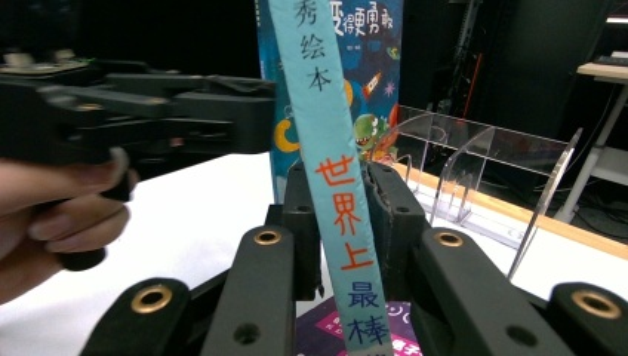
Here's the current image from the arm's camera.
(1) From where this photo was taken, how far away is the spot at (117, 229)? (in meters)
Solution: ~0.169m
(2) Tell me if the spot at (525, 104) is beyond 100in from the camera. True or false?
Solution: false
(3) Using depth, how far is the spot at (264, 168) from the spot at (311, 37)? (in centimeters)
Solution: ~49.4cm
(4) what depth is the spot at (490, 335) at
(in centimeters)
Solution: ~4.7cm
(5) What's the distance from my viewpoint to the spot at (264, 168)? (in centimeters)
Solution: ~55.0cm
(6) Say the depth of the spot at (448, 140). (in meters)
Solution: ~0.417m
